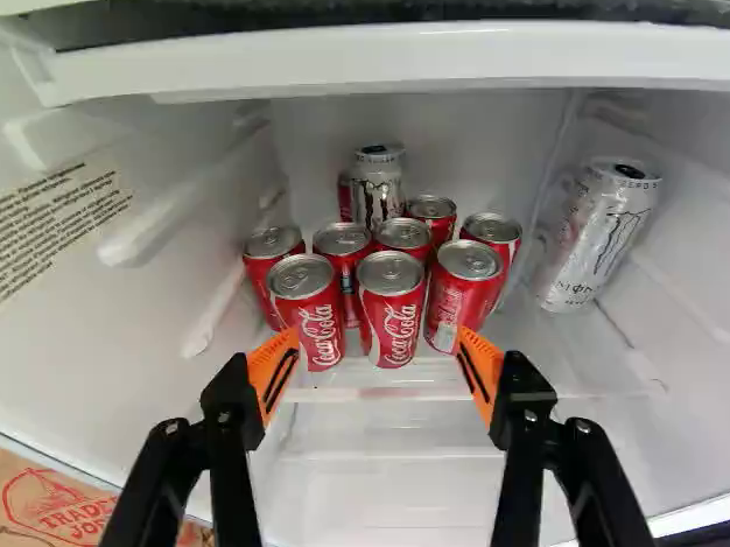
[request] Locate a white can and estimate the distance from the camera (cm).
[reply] (377, 188), 30.0 cm
